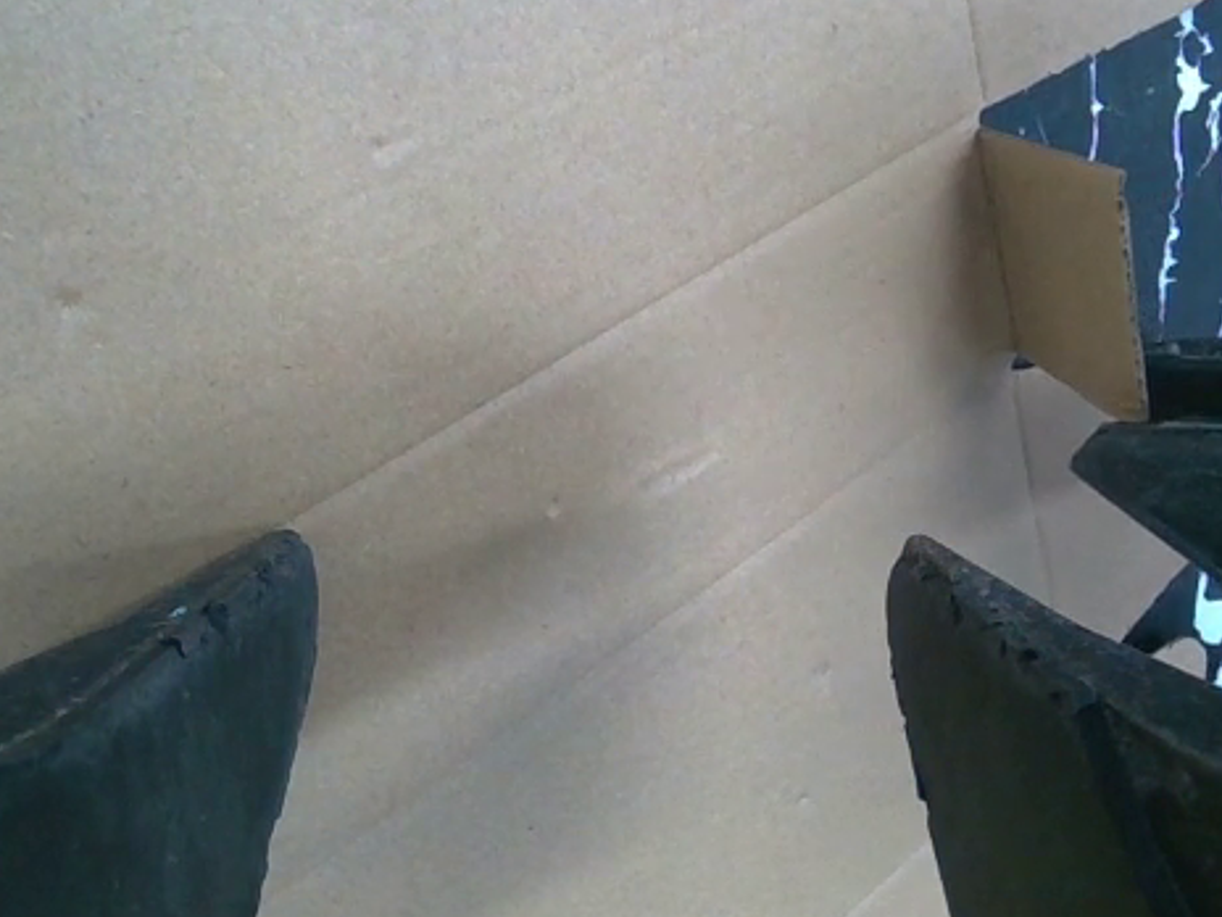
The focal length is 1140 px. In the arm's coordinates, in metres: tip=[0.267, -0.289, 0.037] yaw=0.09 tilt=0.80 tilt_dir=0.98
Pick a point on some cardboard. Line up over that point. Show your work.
Cardboard: at (219, 162)
Where the gripper would land: (518, 511)
Error right in the picture ~ -0.039 m
Error up in the picture ~ 0.051 m
Picture right, in the arm's axes = (cos(yaw), sin(yaw)) = (cos(0.09), sin(0.09)) = (0.996, 0.090)
Picture up, in the arm's axes = (-sin(yaw), cos(yaw)) = (-0.090, 0.996)
Move = error right * picture right + error up * picture up = -0.039 * (0.996, 0.090) + 0.051 * (-0.090, 0.996) = (-0.043, 0.047) m
New position = tip + move = (0.267, -0.289) + (-0.043, 0.047) = (0.224, -0.242) m
Length of the move = sqrt((-0.043)**2 + 0.047**2) = 0.064 m
Already lined up (within 0.02 m)? 0.064 >= 0.02, so no
